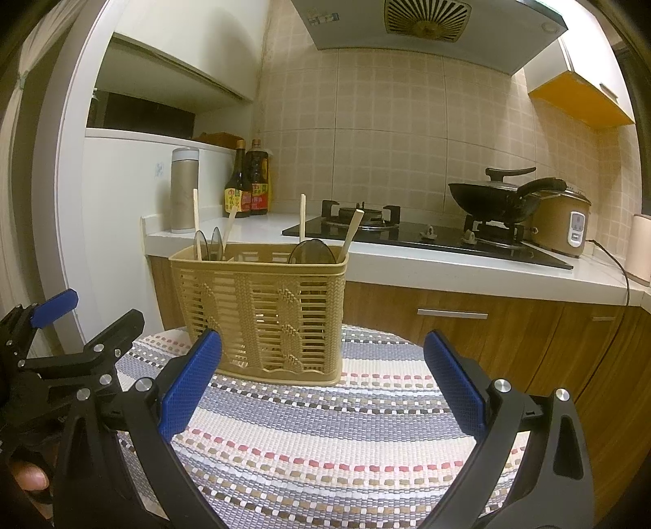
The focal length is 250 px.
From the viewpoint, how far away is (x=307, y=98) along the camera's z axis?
878 mm

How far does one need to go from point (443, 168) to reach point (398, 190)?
0.208 metres

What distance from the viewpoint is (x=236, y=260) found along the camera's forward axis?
11.54 inches

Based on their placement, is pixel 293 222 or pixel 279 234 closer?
pixel 279 234

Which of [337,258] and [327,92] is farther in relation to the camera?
[327,92]

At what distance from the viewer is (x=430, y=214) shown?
911mm

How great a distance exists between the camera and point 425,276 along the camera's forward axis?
39.1 centimetres

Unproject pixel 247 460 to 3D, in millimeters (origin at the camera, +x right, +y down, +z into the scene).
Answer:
(-67, 170, 161)

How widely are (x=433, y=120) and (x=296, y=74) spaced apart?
0.611m

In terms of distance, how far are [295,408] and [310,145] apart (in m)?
0.950

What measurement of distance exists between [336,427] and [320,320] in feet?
0.356

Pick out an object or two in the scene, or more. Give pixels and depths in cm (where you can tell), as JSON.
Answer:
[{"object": "metal flask", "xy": [184, 191], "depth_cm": 49.7}, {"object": "black wok", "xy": [494, 199], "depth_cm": 53.0}, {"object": "white counter", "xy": [407, 260], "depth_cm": 39.1}, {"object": "rice cooker", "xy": [564, 228]}]

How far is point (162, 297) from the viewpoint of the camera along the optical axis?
55.5 cm

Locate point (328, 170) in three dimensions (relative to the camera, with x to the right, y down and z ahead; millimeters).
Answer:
(15, -377, 948)

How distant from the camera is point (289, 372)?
258 mm

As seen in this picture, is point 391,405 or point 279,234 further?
point 279,234

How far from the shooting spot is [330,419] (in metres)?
0.214

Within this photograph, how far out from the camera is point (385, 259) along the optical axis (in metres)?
0.398
